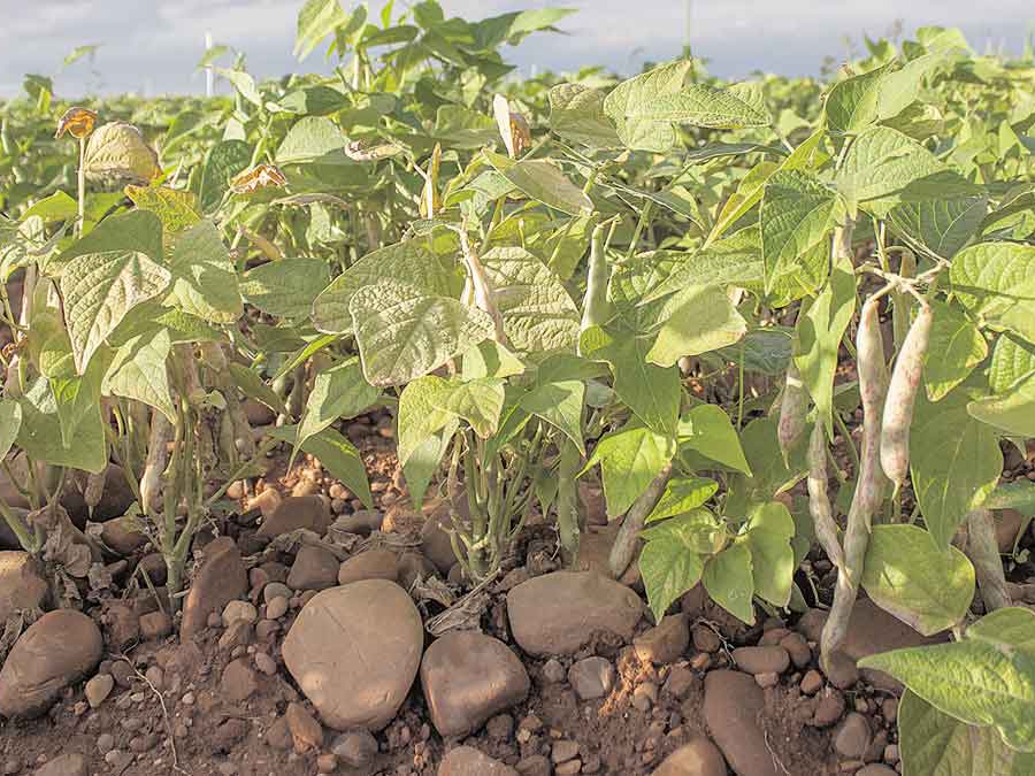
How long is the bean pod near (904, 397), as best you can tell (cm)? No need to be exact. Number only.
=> 9
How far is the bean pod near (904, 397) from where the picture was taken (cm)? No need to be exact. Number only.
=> 83
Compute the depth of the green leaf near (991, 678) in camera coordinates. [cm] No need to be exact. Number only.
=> 83
